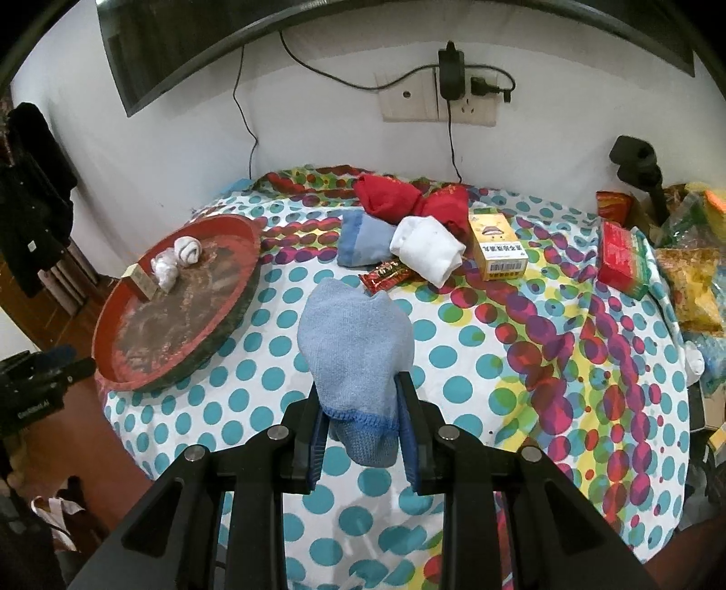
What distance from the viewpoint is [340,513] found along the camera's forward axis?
0.163 meters

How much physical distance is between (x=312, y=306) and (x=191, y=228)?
43.8cm

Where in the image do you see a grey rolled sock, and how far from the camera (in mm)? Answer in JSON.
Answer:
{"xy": [187, 250], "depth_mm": 372}

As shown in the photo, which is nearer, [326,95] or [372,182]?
[372,182]

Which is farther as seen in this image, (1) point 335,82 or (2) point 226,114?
(2) point 226,114

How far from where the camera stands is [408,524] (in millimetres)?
151

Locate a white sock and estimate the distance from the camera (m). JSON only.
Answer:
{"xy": [427, 250], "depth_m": 0.249}

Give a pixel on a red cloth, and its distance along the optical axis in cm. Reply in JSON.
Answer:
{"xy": [399, 198], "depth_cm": 29.7}

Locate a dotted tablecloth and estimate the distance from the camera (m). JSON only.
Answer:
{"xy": [454, 363], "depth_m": 0.226}

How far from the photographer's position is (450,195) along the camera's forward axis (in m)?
0.309

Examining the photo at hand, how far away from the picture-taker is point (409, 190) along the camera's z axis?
30.4 centimetres

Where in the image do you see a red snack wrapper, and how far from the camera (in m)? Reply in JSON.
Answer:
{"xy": [386, 275], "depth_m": 0.282}

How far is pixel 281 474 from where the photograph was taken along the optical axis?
6.4cm

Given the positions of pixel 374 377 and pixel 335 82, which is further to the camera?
pixel 335 82

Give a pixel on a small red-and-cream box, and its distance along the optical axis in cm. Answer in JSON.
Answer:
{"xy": [142, 279], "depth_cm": 34.4}

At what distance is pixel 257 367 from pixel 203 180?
0.561m

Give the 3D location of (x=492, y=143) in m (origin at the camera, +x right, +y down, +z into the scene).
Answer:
(0.192, -0.242, 0.326)

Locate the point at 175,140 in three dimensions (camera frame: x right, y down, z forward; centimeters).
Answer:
(-45.1, -40.5, 47.0)

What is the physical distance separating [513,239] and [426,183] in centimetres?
19.4

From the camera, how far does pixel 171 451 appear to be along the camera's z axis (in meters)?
0.204

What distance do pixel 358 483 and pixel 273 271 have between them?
268 mm

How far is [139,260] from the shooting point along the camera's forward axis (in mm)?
389
